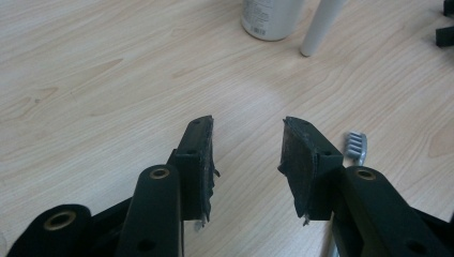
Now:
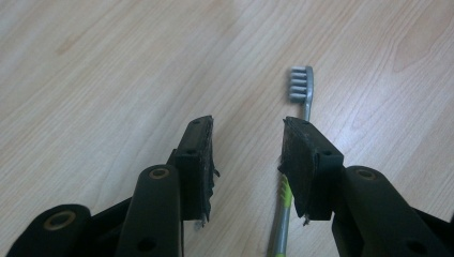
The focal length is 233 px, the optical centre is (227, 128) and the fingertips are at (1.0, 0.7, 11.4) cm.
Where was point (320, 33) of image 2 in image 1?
[371, 114]
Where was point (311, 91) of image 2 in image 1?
[364, 151]
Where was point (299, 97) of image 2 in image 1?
[355, 154]
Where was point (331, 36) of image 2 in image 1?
[379, 119]
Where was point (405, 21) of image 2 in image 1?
[436, 123]
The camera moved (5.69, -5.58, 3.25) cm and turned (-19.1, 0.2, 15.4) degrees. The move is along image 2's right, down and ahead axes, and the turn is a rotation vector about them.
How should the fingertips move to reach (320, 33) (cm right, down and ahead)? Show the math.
Same point in image 1: (371, 114)
Lens distortion: small
With the camera's turn undone = (371, 114) rotated by (19.1, -0.2, -15.4) degrees = (365, -11)
Parallax in x = 365 - 320 = 45 px
Pixels from centre = 365 - 227 = 138 px
Depth = (focal length * move right - pixels from centre * move ahead) / parallax = (233 * 5.69 - 138 * 3.25) / 45 = (1325.77 - 448.5) / 45 = 877.27 / 45 = 19.5 cm
Right of the camera = (x - centre x) * depth / focal length = (320 - 227) * 19.5 / 233 = 7.8 cm
Down from the camera = (y - centre y) * depth / focal length = (33 - 128) * 19.5 / 233 = -8.0 cm
From the fingertips = (right, down, depth) - fingertips = (7.8, -8.0, 19.5) - (1.0, 0.7, 11.4) = (6.8, -8.7, 8.1) cm
Between the fingers? no
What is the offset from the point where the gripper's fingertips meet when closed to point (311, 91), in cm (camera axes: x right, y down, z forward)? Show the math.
Same point in image 1: (364, 151)
Lens distortion: small
With the camera's turn undone = (364, 151) rotated by (19.1, -0.2, -15.4) degrees = (360, 34)
Parallax in y = 34 - 91 = -57 px
Pixels from centre = 34 - 128 = -94 px
Depth = (focal length * move down - pixels from centre * move ahead) / parallax = (233 * (-5.58) - (-94) * 3.25) / (-57) = (-1300.14 - (-305.5)) / (-57) = -994.64 / (-57) = 17.4 cm
Right of the camera = (x - centre x) * depth / focal length = (311 - 227) * 17.4 / 233 = 6.3 cm
Down from the camera = (y - centre y) * depth / focal length = (91 - 128) * 17.4 / 233 = -2.8 cm
From the fingertips = (right, down, depth) - fingertips = (6.3, -2.8, 17.4) - (1.0, 0.7, 11.4) = (5.3, -3.5, 6.0) cm
Between the fingers? no
